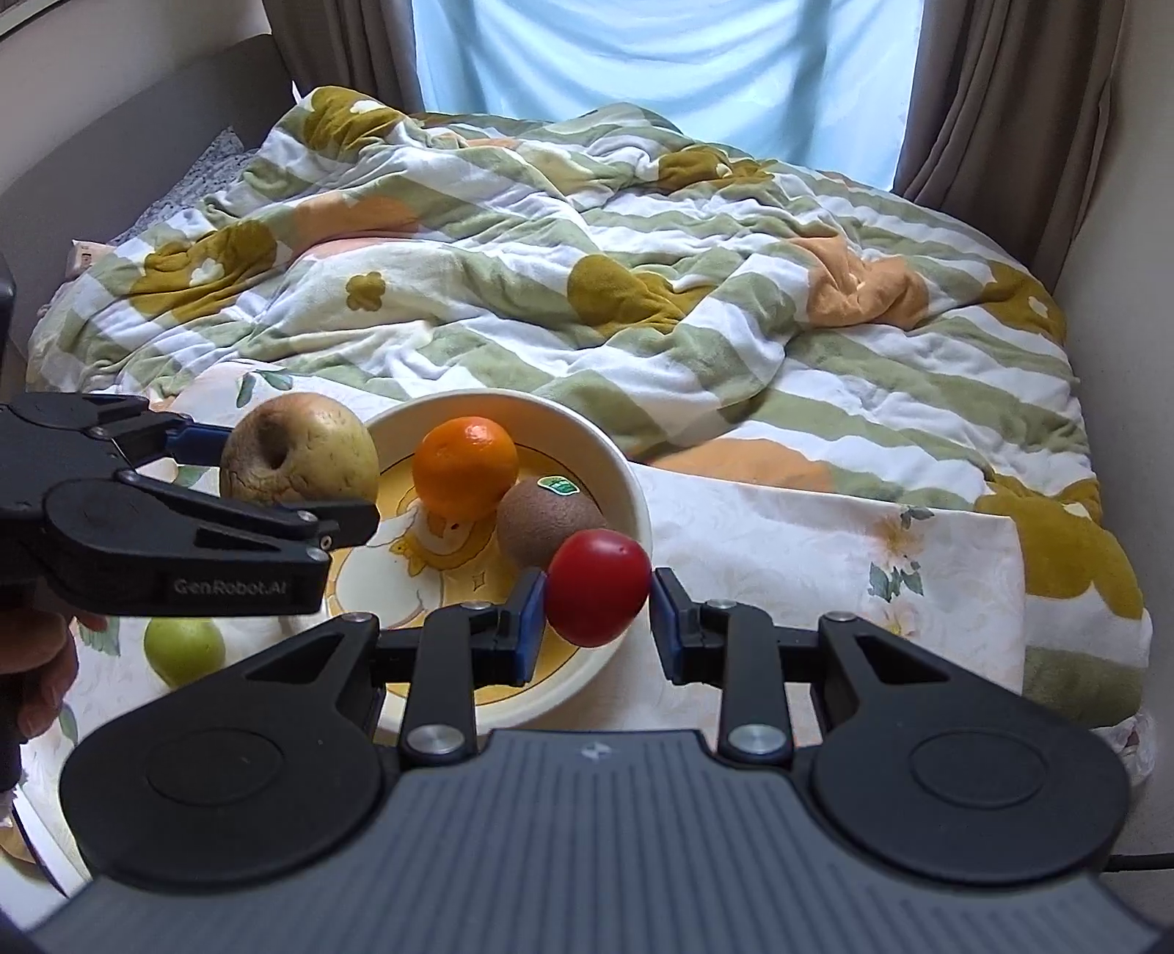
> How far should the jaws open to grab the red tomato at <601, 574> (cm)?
Around 2.5 cm.
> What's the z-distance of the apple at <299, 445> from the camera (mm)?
Around 188 mm.
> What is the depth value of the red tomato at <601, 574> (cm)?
Around 12.9 cm.
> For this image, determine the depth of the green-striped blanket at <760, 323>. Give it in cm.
Around 60.5 cm.
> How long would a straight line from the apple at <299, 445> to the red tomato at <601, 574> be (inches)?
Around 5.2 in.
